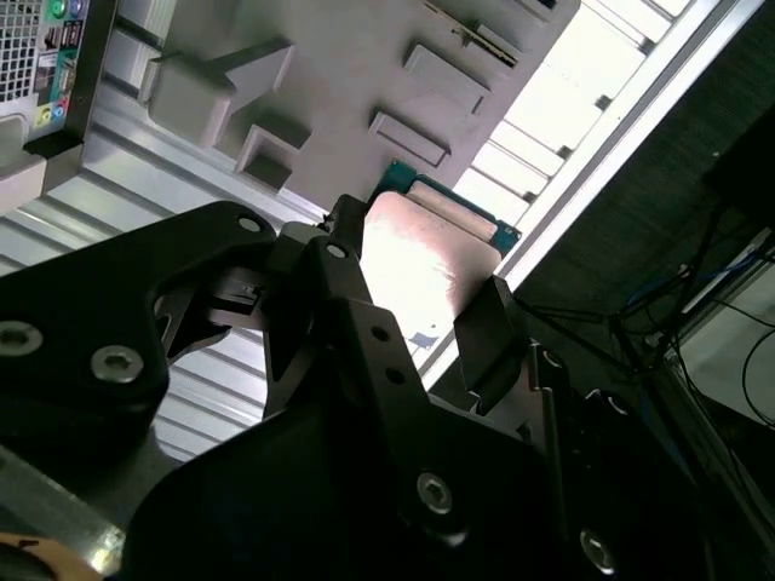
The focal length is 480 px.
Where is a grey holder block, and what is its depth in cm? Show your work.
Position in the image: (402, 138)
Edges: (375, 121), (441, 161)
Apparent size = √((441 - 375)² + (161 - 121)²) = 77 px
Physical size ≈ 5.3 cm
Depth = focal length · physical size / apparent size = 480 · 5.3 / 77 = 33.0 cm
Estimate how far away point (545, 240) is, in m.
0.375
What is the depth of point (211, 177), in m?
0.367
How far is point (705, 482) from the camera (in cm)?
97.2
